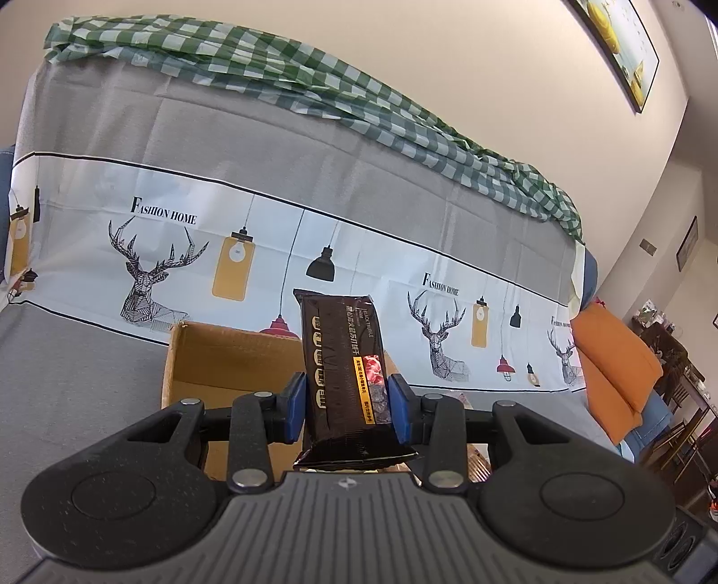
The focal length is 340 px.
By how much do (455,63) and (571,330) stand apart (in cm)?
97.6

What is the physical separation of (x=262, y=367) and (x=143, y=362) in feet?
0.587

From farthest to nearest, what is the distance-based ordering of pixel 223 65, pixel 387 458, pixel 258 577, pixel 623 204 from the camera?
pixel 623 204
pixel 223 65
pixel 387 458
pixel 258 577

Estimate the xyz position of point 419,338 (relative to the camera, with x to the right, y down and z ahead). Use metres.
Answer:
(0.154, 0.084, 0.723)

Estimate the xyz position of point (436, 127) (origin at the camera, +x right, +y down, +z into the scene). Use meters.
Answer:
(0.219, -0.432, 0.738)

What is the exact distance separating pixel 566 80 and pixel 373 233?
0.913 m

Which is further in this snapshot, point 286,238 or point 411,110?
point 411,110

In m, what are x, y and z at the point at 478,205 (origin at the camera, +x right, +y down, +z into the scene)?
(0.321, -0.235, 0.768)

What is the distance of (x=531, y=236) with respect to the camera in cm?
89.3

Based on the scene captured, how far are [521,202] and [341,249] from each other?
55.7 centimetres

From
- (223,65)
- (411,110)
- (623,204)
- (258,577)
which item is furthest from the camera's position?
(623,204)

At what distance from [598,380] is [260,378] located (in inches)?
45.66

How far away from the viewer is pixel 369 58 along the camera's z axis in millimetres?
625

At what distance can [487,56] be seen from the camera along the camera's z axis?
67.2 cm

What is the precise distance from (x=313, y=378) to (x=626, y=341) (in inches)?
55.79

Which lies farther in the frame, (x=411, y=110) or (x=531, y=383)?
(x=531, y=383)

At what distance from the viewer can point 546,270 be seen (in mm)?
965

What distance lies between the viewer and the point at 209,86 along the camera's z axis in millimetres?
443

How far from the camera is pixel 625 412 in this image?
2.706 feet

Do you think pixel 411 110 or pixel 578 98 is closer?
pixel 411 110

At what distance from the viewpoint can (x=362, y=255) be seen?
0.671 m

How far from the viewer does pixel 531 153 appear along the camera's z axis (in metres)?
0.885

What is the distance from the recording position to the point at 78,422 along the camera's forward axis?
273mm
